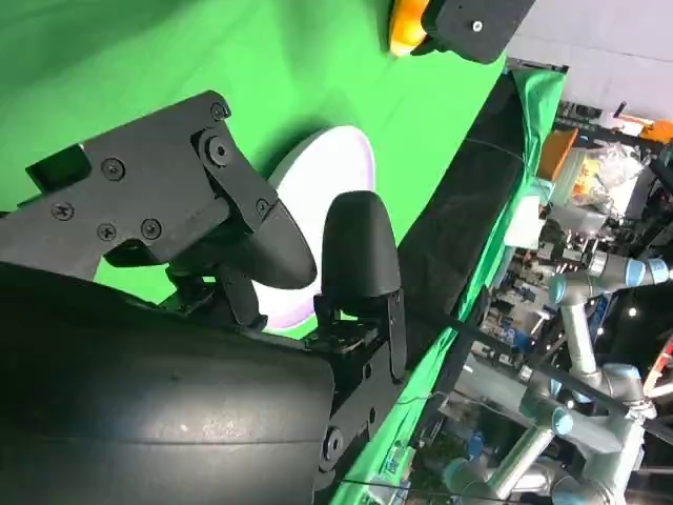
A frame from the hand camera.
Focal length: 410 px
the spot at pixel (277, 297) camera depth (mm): 343
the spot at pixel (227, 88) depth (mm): 212
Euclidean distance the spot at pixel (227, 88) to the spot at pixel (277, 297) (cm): 18
